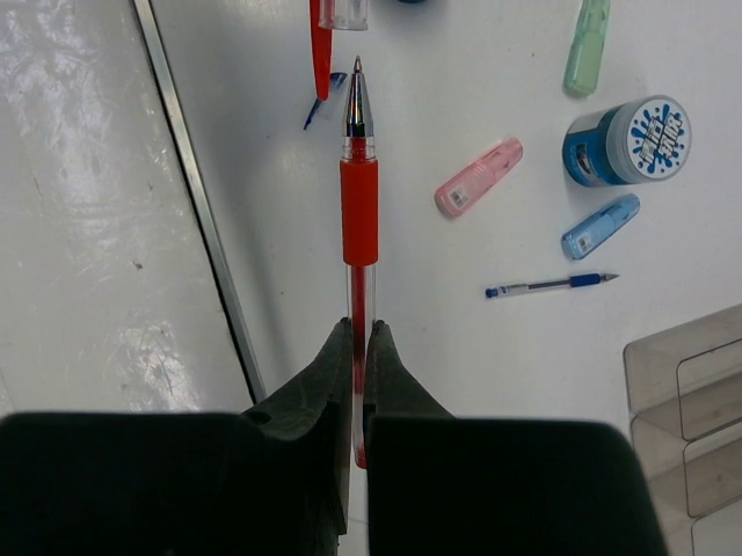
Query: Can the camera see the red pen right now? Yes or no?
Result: yes
